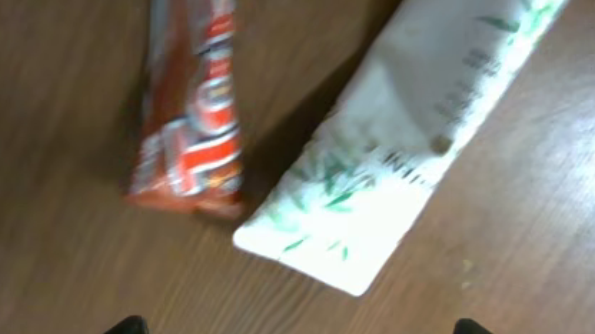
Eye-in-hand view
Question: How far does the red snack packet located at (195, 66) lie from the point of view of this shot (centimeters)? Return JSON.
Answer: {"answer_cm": 19}

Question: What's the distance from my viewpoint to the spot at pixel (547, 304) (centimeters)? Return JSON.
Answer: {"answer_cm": 24}

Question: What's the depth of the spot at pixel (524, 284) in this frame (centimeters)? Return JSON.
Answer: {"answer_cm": 24}

